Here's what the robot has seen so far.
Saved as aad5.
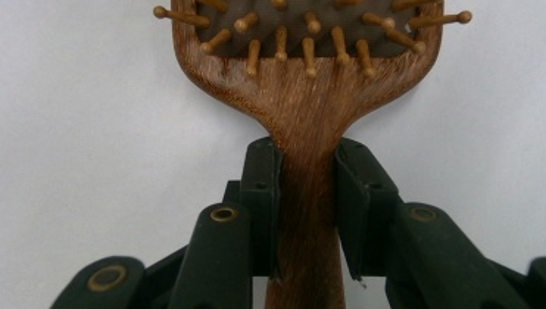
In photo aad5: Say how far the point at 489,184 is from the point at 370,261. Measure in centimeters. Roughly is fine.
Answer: 7
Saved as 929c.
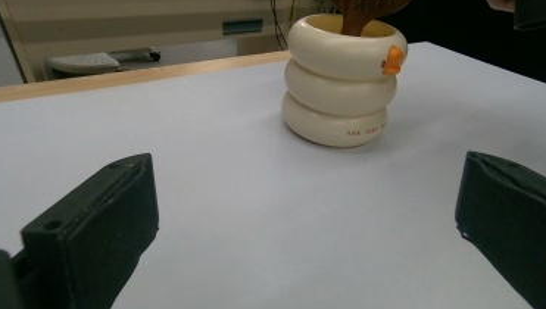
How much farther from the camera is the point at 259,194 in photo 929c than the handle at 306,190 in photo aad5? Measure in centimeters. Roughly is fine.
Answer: 15
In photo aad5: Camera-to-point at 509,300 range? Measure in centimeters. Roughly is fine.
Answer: 5
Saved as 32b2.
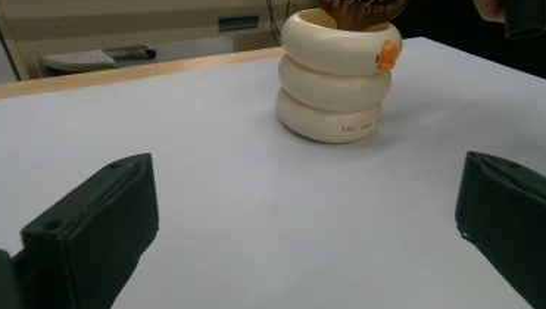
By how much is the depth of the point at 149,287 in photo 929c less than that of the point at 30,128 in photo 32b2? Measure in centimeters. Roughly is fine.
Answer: 11
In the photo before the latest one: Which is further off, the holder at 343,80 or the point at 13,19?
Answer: point at 13,19
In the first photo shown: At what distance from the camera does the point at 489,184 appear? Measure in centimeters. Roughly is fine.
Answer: 11
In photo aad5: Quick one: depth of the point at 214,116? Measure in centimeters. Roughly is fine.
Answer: 11
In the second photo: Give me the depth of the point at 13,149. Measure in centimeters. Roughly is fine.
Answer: 26
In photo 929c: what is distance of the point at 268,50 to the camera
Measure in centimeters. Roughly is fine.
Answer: 169
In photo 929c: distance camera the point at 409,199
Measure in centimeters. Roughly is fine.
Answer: 24
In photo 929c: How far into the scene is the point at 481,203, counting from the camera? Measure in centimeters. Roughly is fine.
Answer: 8
